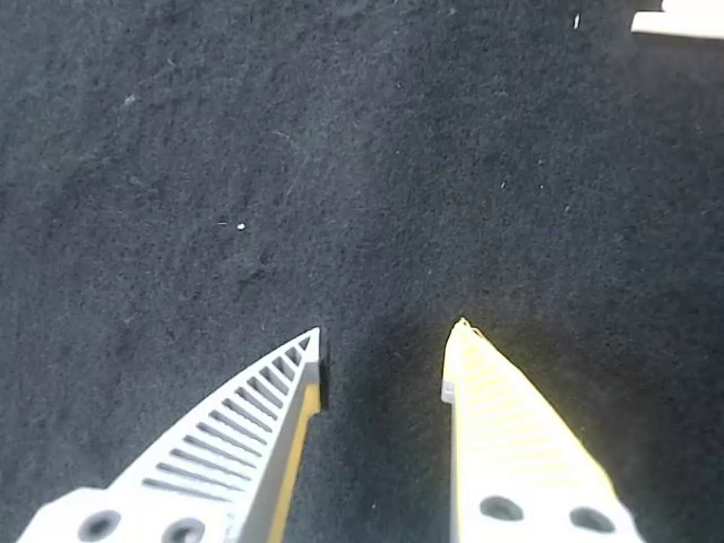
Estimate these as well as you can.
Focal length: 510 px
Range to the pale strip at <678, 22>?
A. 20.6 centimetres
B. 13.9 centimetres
B.
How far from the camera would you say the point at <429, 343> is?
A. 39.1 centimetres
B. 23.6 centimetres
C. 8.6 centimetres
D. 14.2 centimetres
D.
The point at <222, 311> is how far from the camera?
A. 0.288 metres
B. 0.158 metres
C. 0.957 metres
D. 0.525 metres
B.
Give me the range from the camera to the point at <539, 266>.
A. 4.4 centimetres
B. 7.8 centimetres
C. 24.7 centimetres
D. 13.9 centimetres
D.
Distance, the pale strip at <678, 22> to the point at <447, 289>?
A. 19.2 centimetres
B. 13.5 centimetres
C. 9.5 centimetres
C.
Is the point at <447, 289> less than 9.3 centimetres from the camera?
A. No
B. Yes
A.
